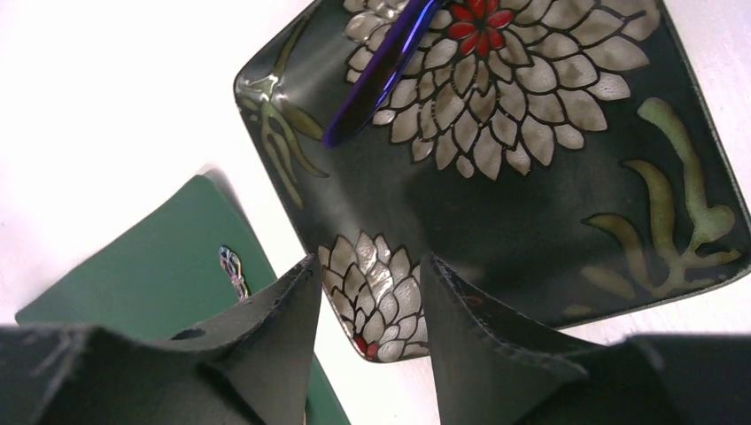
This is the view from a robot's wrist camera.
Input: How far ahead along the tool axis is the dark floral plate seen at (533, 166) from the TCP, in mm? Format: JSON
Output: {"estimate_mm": 54}
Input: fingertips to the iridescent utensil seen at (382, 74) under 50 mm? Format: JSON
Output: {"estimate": false}
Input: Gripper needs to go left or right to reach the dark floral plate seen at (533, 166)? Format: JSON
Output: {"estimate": "right"}
